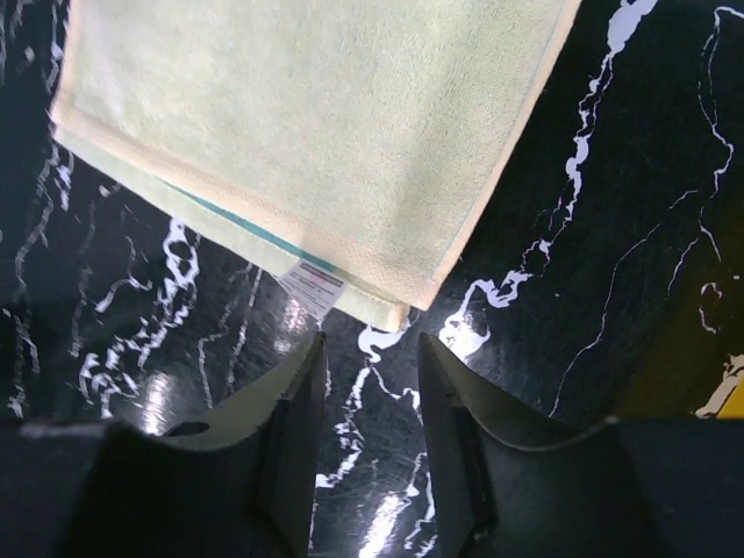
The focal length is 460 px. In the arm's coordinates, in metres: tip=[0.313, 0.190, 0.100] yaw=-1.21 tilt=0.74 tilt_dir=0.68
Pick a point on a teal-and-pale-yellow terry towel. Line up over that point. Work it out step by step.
Teal-and-pale-yellow terry towel: at (340, 134)
Spot straight below the gripper: (421, 293)
Offset right in the picture ≈ -0.040 m
Offset up in the picture ≈ 0.079 m
Picture right, in the arm's axes = (cos(yaw), sin(yaw)) = (cos(-1.21), sin(-1.21)) = (0.353, -0.936)
Picture up, in the arm's axes = (-sin(yaw), cos(yaw)) = (0.936, 0.353)
Move = offset right · picture right + offset up · picture up = -0.040 · (0.353, -0.936) + 0.079 · (0.936, 0.353) = (0.060, 0.065) m
Target = tip + move = (0.313, 0.190) + (0.060, 0.065) = (0.373, 0.255) m
Length of the move = √(0.060² + 0.065²) = 0.088 m
Lined up already (within 0.02 m)? 0.088 ≥ 0.02, so no
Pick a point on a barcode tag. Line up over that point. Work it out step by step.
Barcode tag: at (310, 285)
Spot straight below the gripper: (421, 293)
Offset right in the picture ≈ -0.058 m
Offset up in the picture ≈ 0.003 m
Picture right, in the arm's axes = (cos(yaw), sin(yaw)) = (cos(-1.21), sin(-1.21)) = (0.353, -0.936)
Picture up, in the arm's axes = (-sin(yaw), cos(yaw)) = (0.936, 0.353)
Move = offset right · picture right + offset up · picture up = -0.058 · (0.353, -0.936) + 0.003 · (0.936, 0.353) = (-0.018, 0.055) m
Target = tip + move = (0.313, 0.190) + (-0.018, 0.055) = (0.295, 0.245) m
Length of the move = √((-0.018)² + 0.055²) = 0.058 m
Lined up already (within 0.02 m)? 0.058 ≥ 0.02, so no
